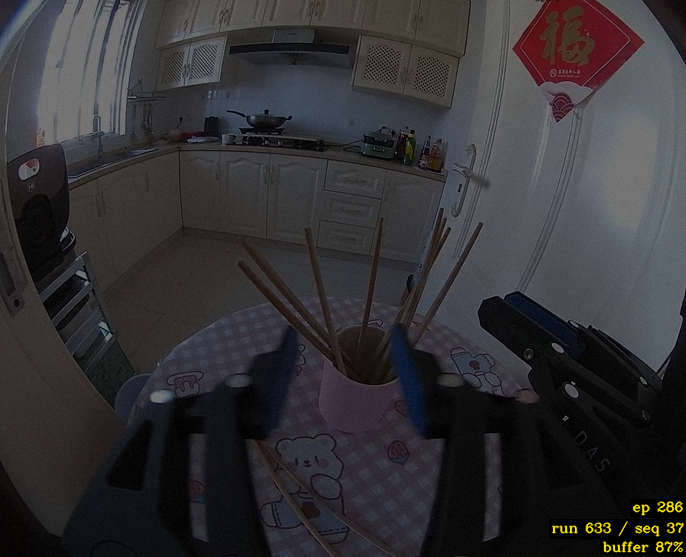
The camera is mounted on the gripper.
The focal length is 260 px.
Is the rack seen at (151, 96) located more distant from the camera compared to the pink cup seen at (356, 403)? Yes.
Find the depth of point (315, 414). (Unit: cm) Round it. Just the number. 28
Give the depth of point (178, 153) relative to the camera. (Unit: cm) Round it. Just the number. 163
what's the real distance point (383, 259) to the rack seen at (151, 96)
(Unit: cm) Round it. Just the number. 256
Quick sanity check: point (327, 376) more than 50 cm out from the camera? No.
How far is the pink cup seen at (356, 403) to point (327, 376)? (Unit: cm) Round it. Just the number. 4
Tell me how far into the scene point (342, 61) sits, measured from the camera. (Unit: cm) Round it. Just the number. 154
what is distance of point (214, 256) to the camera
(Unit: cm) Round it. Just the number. 179
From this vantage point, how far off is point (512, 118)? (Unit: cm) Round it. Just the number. 51
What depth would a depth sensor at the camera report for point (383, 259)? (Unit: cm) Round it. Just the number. 200
